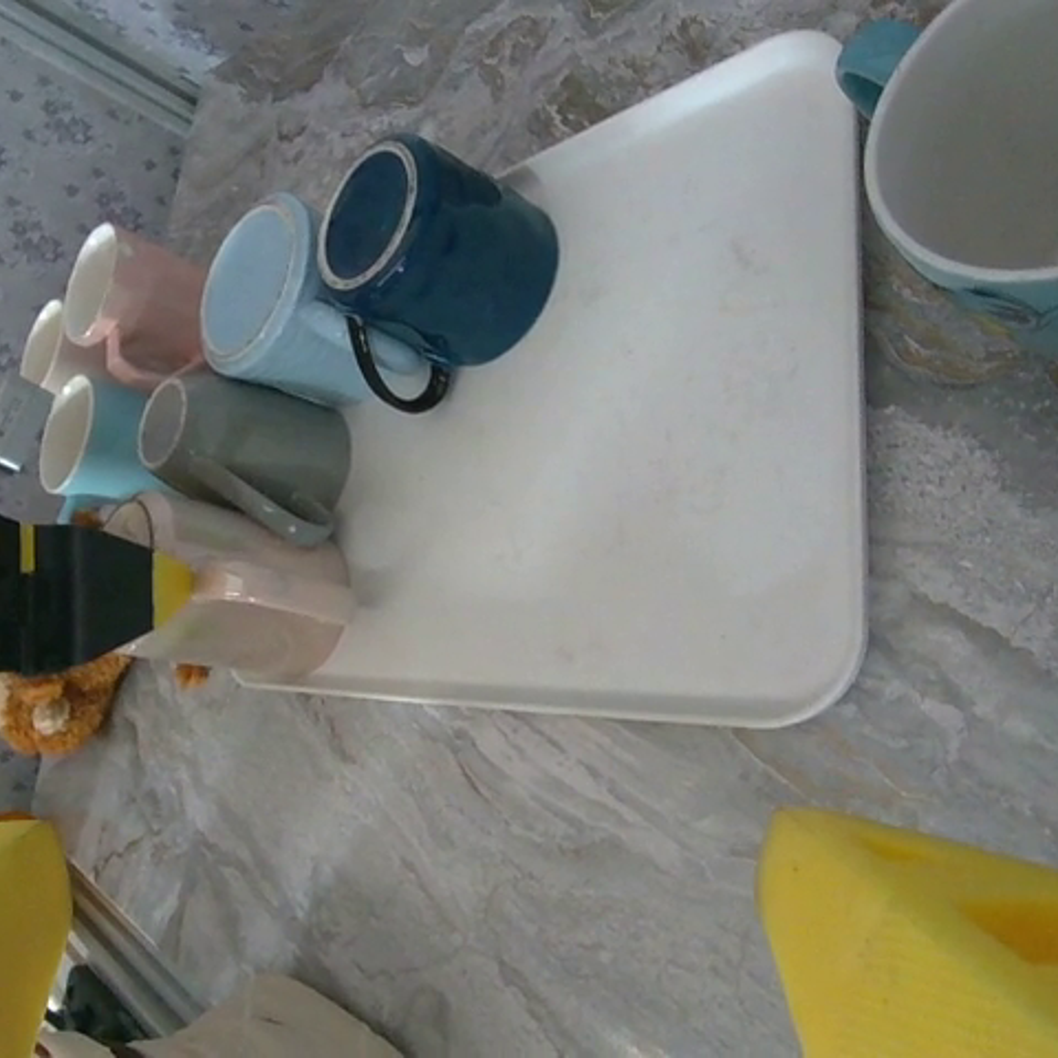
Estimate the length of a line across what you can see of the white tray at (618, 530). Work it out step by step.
True span ≈ 27.0 cm
Edges: (572, 711), (616, 116)
Span in pixels = sqrt((616 - 572)^2 + (711 - 116)^2) = 597 px
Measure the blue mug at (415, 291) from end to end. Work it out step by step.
True span ≈ 10.7 cm
Edges: (366, 377), (482, 175)
Span in pixels = sqrt((482 - 366)^2 + (377 - 175)^2) = 233 px
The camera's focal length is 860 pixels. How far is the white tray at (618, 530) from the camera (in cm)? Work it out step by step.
Depth = focal length * true span / span in pixels = 860 * 27.0 / 597 = 38.9 cm
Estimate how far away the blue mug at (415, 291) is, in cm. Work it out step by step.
Depth = focal length * true span / span in pixels = 860 * 10.7 / 233 = 39.5 cm
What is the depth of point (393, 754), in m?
0.434
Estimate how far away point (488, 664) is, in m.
0.397
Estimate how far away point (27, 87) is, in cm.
75.9
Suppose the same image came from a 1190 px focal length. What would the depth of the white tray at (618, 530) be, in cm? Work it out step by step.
Depth = focal length * true span / span in pixels = 1190 * 27.0 / 597 = 53.8 cm
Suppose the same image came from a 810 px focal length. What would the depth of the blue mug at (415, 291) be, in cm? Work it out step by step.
Depth = focal length * true span / span in pixels = 810 * 10.7 / 233 = 37.2 cm
